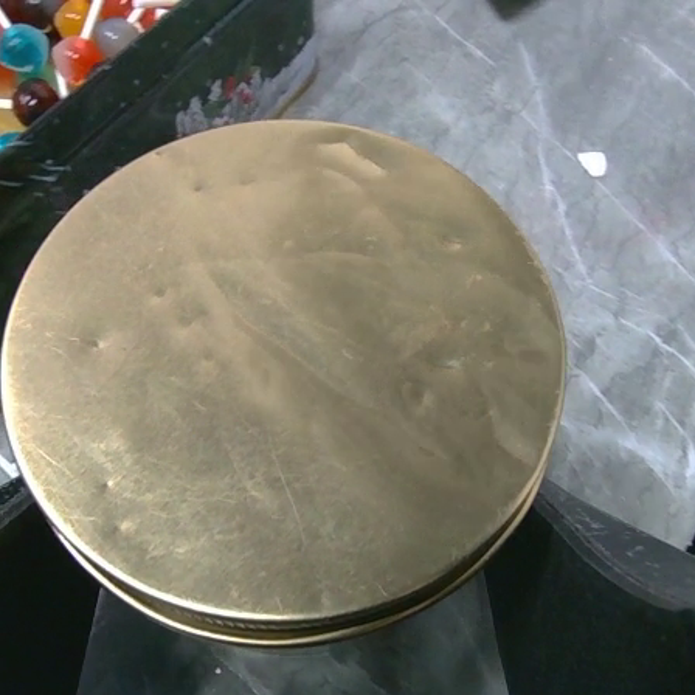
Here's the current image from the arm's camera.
Would a 12 centimeters slot accommodate the lid widthwise? (yes/no)
yes

depth from camera for the lid
(Unit: centimeters)
9.2 centimeters

